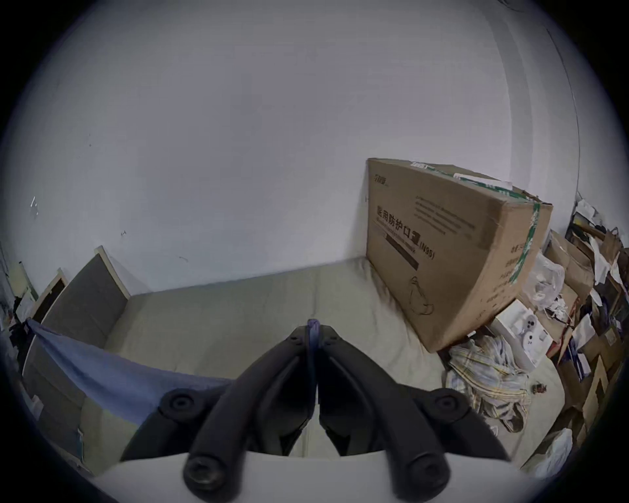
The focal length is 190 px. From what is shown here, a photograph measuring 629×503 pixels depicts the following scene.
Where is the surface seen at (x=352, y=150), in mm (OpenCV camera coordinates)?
(159, -416, 684)

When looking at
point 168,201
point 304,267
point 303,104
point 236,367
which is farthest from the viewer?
point 304,267

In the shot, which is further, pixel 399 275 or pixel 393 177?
pixel 399 275

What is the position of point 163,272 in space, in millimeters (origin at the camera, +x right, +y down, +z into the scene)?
(-805, 111, 781)

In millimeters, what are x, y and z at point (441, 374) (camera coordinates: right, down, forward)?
(379, 365, 390)

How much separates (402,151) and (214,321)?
3.529 feet

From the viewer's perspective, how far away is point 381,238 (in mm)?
753

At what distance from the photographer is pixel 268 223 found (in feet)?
2.56

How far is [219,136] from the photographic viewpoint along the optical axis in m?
0.56

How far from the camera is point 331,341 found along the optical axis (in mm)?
86

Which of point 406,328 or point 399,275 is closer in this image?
point 406,328

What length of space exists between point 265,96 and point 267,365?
780mm

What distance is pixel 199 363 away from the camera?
481 mm

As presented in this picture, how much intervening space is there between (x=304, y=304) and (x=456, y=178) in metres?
0.65

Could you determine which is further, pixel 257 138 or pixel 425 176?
pixel 257 138

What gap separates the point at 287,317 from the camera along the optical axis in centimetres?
65.7

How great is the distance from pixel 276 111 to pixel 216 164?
307mm

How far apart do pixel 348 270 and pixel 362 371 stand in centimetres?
81.5

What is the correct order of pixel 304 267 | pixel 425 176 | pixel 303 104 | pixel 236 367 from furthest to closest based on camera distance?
pixel 304 267 > pixel 303 104 > pixel 236 367 > pixel 425 176

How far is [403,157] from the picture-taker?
0.70 metres

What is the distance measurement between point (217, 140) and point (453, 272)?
874 millimetres

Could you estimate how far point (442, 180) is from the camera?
0.36 meters

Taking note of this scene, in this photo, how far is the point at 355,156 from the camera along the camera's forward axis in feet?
2.29
